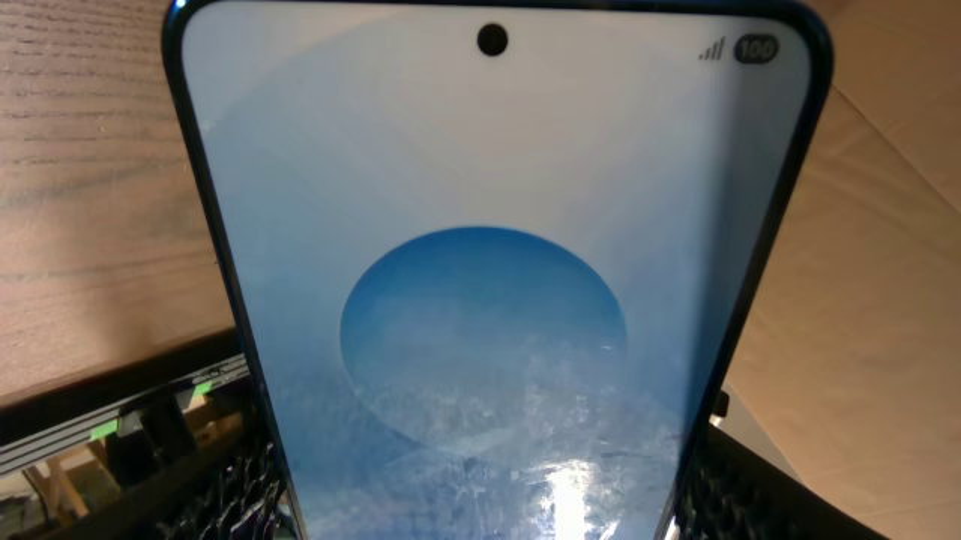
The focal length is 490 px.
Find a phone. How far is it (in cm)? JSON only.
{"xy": [496, 171], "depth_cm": 6.7}
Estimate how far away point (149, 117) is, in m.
0.171
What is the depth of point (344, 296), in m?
0.075
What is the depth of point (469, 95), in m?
0.062
